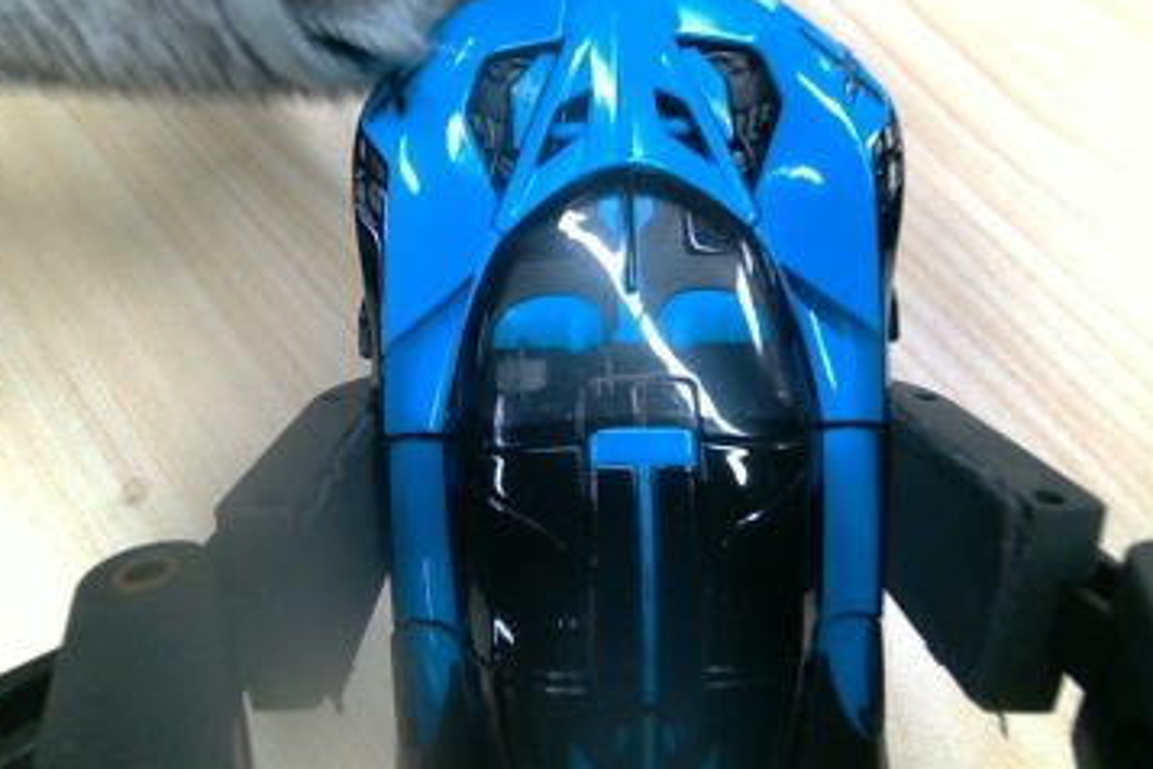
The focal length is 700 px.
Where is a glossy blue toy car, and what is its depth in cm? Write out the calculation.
Pixel: (628, 163)
Edge pixels: (379, 381), (886, 381)
Size in pixels = 886 - 379 = 507 px
Physical size ≈ 5.5 cm
Distance = focal length · physical size / size in pixels = 700 · 5.5 / 507 = 7.6 cm
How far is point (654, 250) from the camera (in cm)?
7.4
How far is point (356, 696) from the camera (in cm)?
14.3
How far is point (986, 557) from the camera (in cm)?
6.5
